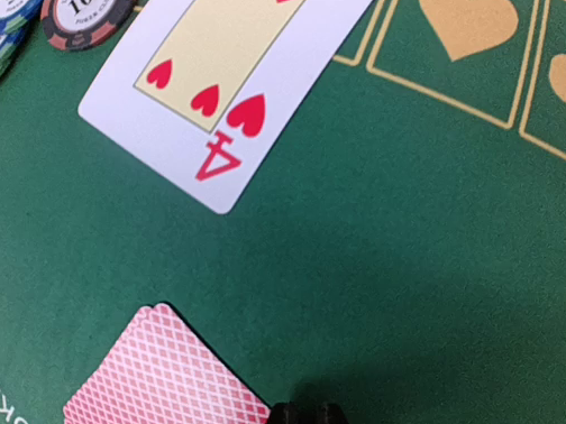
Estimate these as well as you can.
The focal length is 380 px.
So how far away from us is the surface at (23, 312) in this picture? 4.3 inches.
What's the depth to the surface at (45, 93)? 4.4 inches.
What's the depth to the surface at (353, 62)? 3.8 inches.
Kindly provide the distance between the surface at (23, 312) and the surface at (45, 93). 3.0 inches.
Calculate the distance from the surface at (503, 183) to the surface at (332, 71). 2.1 inches.
